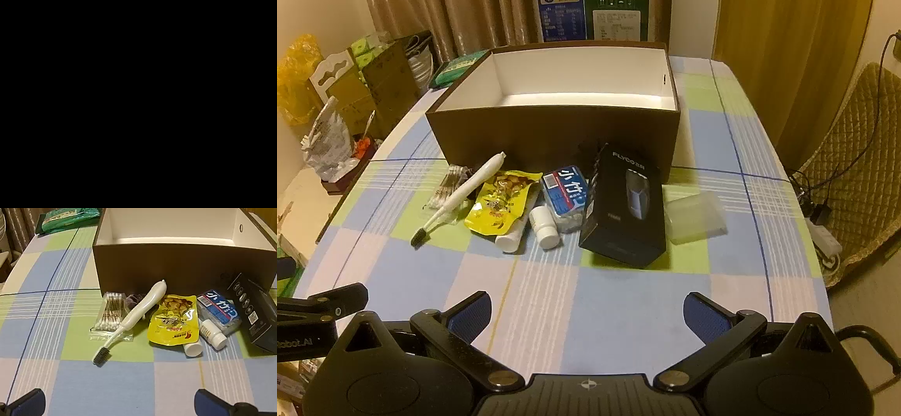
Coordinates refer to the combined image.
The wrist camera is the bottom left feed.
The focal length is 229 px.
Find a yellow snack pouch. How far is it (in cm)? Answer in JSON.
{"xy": [173, 321], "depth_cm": 34.8}
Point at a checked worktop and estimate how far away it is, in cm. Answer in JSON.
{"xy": [91, 415], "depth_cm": 29.4}
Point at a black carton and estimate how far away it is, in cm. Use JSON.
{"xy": [260, 314], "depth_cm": 29.3}
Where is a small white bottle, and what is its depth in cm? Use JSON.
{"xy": [212, 333], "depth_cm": 33.3}
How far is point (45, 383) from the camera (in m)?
0.331
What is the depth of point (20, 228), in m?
1.492
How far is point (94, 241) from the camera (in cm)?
35.5
